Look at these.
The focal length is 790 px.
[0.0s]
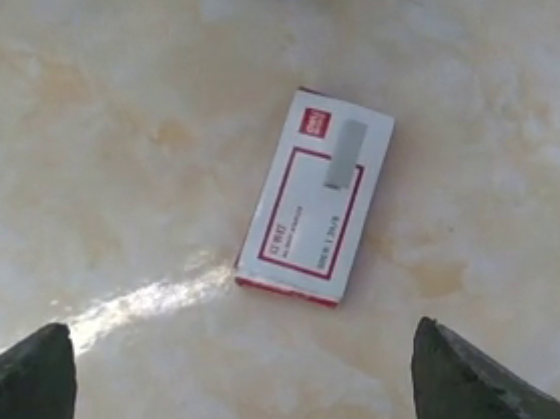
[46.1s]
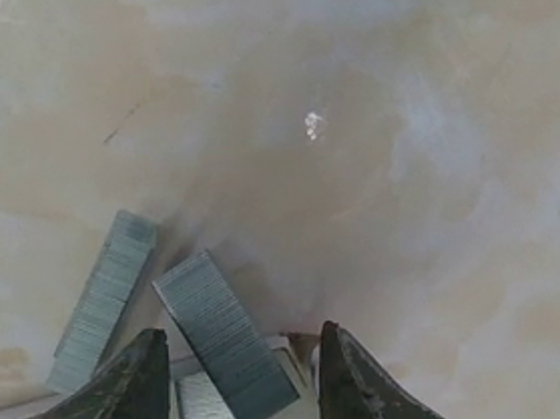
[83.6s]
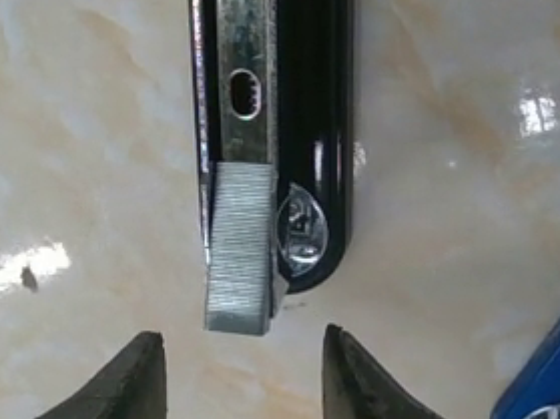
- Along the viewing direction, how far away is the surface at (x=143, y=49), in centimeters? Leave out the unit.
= 18.4
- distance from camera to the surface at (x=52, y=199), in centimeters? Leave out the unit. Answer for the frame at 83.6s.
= 21.0
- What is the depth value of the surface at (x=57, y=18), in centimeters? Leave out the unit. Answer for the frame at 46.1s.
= 14.1
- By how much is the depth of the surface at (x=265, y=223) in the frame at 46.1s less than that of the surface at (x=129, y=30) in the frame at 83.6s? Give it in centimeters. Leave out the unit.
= 2.6
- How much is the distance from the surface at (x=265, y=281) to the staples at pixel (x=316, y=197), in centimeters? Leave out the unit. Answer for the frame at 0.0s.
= 3.5
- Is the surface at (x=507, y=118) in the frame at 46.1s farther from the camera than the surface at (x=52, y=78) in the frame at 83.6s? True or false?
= False
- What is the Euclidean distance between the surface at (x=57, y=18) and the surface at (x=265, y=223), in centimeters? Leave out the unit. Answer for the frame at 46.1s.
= 5.5
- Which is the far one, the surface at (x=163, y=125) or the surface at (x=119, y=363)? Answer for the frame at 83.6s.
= surface at (x=163, y=125)
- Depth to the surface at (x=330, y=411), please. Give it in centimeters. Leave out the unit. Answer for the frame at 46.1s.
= 12.0
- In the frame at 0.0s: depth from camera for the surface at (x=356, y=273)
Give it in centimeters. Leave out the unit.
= 28.9
